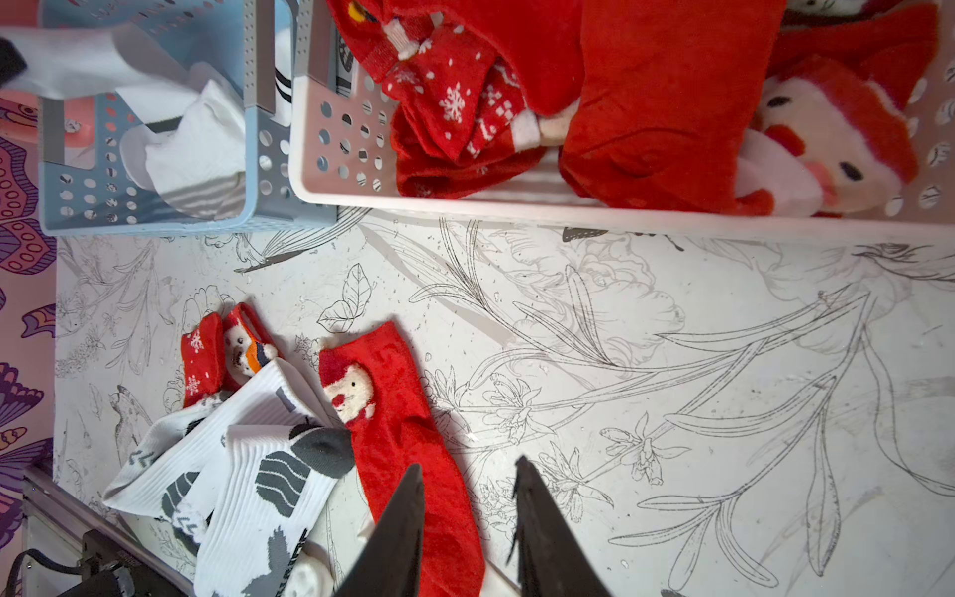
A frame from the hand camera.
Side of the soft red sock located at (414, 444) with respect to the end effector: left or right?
Hmm, left.
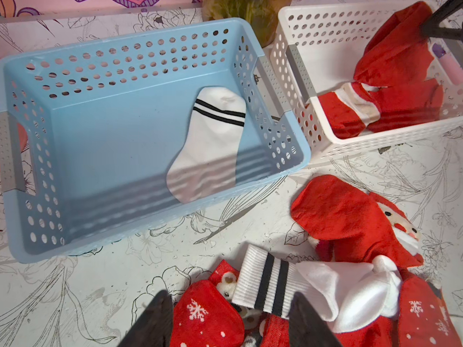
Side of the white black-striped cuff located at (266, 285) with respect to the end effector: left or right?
Hmm, right.
